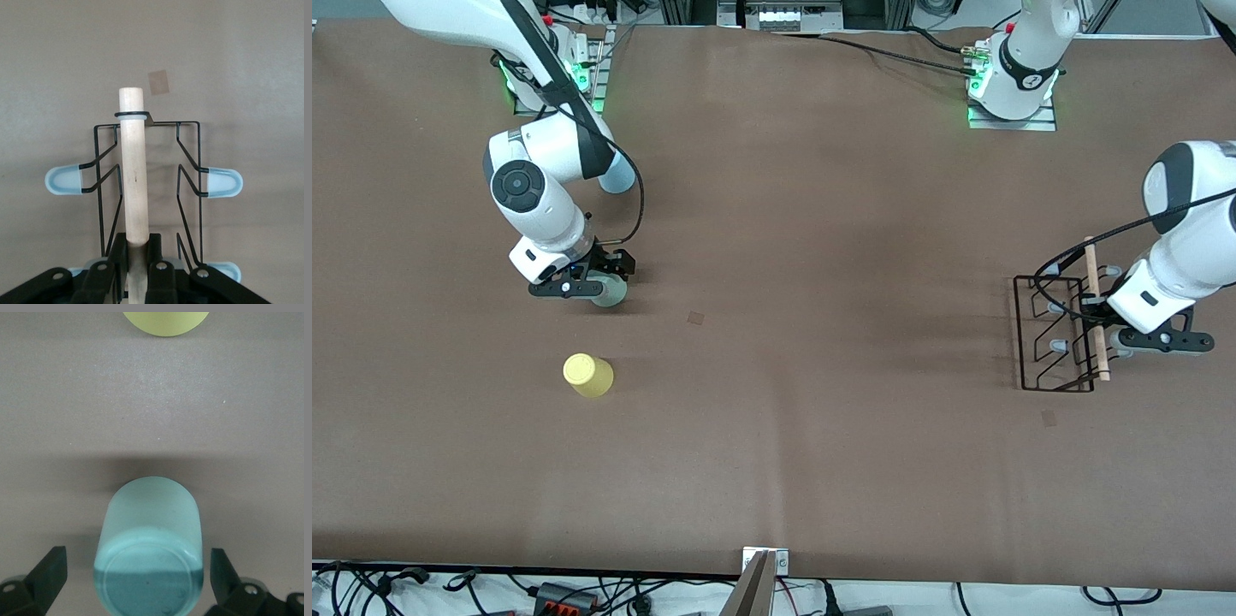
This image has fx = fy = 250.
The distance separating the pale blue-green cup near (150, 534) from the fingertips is five centimetres.
